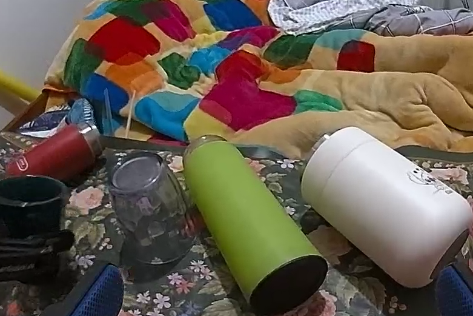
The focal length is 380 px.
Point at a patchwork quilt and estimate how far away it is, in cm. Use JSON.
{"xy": [198, 62], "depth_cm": 85.2}
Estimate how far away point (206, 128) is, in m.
0.61
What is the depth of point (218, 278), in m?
0.31
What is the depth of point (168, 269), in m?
0.32
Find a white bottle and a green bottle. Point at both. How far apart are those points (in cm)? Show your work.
White bottle: at (393, 210), depth ~ 25.4 cm
Green bottle: at (275, 265), depth ~ 24.1 cm
Gap in the image plane ~ 9.0 cm
Depth gap = 25.4 - 24.1 = 1.3 cm
Straight-line distance = sqrt(gap in the image plane**2 + depth gap**2) = sqrt(9.0**2 + 1.3**2) = 9.1 cm
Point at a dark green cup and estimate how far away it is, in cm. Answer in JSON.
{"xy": [26, 205], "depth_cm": 25.9}
